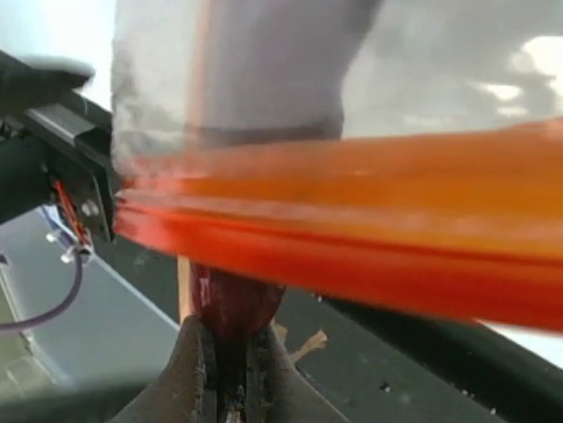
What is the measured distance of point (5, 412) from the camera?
130mm

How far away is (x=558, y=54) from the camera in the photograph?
18.8 centimetres

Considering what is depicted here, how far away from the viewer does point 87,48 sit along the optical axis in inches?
16.49

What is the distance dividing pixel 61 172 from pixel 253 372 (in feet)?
1.511

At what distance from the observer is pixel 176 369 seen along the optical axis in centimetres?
10.5

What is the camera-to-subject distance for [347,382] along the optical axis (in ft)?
1.168

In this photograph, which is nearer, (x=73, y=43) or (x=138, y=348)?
(x=73, y=43)

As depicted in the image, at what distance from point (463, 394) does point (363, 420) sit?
0.083m

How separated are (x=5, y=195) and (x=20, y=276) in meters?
0.364

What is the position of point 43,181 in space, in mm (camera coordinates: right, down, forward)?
(-202, -26, 529)

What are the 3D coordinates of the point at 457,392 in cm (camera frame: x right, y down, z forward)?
(8.0, 8.4, 29.6)

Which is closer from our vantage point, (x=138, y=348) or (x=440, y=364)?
(x=440, y=364)

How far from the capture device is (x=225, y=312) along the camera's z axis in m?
0.126

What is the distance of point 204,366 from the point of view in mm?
109

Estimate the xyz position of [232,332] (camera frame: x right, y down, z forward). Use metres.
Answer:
(-0.010, 0.024, 0.127)

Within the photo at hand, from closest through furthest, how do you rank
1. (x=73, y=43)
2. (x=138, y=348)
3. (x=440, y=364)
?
(x=440, y=364), (x=73, y=43), (x=138, y=348)

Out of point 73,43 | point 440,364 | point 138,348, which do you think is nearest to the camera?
point 440,364

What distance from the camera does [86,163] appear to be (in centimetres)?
48.3

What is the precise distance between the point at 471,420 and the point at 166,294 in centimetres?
26.4

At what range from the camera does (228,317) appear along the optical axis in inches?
4.99

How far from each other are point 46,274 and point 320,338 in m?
0.481

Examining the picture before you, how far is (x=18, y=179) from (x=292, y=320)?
27.7 centimetres
